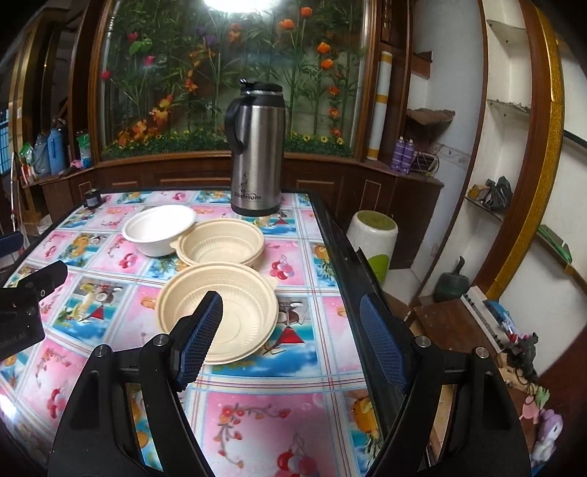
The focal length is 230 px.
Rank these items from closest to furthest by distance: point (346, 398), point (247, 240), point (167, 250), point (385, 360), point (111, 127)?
point (385, 360)
point (346, 398)
point (167, 250)
point (247, 240)
point (111, 127)

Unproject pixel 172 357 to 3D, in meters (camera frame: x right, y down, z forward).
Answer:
(-0.041, 0.041, 0.063)

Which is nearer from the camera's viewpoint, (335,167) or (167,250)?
(167,250)

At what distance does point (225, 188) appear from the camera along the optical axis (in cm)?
64.9

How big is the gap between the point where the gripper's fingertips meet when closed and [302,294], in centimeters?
20.9

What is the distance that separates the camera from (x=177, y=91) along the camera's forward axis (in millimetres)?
979

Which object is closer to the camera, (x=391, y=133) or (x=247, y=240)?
(x=247, y=240)

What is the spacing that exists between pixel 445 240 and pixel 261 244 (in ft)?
3.503

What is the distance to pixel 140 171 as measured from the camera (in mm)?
1149

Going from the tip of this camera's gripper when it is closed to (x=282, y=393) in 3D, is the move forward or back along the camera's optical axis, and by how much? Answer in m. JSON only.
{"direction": "forward", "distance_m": 0.071}

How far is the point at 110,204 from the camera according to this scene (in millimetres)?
528

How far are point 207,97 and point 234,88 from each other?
16.4 centimetres

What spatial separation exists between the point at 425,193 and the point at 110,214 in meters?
1.596

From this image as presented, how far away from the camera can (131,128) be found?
1.038 metres

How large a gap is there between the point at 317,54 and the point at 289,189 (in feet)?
3.205

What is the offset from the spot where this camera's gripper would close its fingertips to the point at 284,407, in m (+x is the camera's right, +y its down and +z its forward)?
(-0.008, 0.136, 0.057)

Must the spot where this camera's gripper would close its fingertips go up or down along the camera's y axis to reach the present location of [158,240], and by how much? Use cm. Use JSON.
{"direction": "up", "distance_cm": 3.6}

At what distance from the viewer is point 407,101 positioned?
1.071 metres

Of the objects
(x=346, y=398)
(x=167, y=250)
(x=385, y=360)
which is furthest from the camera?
(x=167, y=250)

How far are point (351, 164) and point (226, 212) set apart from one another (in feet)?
3.243

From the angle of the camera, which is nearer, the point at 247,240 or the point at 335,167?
the point at 247,240

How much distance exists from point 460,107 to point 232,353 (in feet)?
5.389

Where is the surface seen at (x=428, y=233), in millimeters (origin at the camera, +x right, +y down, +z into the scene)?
(987, -43, 1405)

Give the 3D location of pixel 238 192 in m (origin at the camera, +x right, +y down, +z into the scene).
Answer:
(-0.120, -0.109, 0.502)

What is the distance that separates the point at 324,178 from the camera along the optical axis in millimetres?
1323

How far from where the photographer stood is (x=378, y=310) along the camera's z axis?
0.300ft

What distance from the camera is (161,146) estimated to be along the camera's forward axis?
1138 mm
